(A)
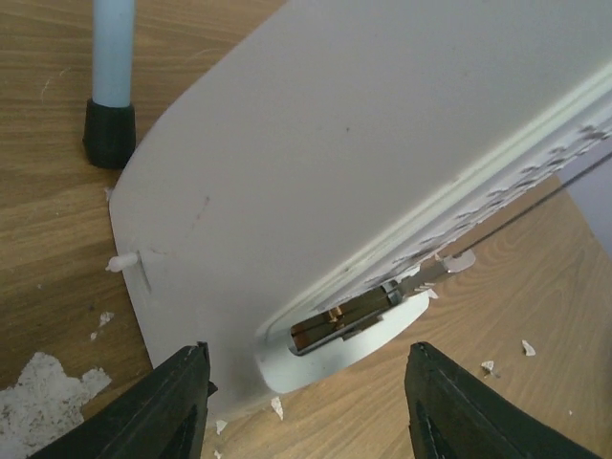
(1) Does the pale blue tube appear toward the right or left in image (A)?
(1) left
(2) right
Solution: (1)
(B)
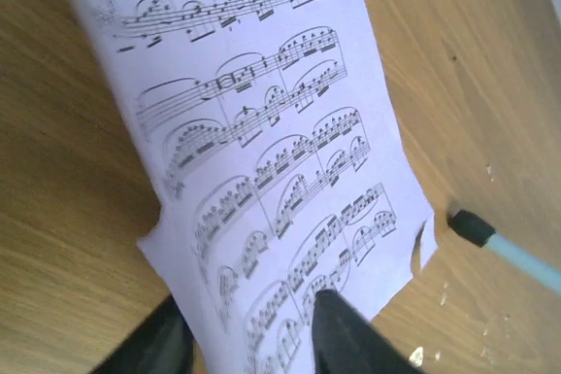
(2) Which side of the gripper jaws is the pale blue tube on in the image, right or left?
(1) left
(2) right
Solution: (2)
